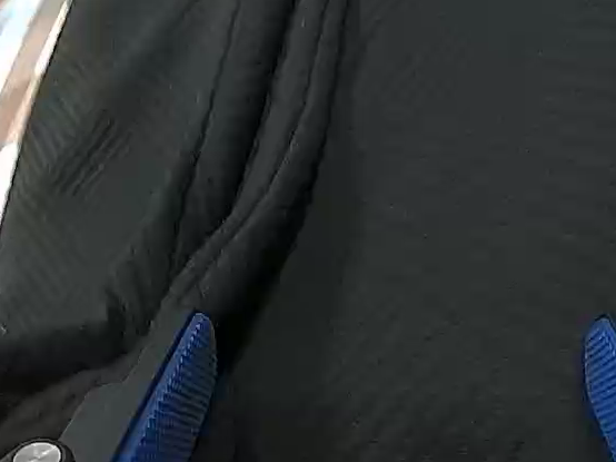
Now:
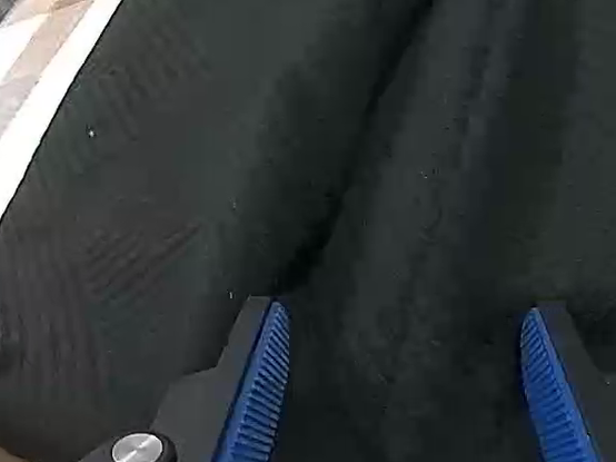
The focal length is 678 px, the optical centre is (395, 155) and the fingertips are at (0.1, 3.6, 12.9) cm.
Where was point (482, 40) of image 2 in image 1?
[295, 171]
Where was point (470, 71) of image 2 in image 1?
[289, 204]
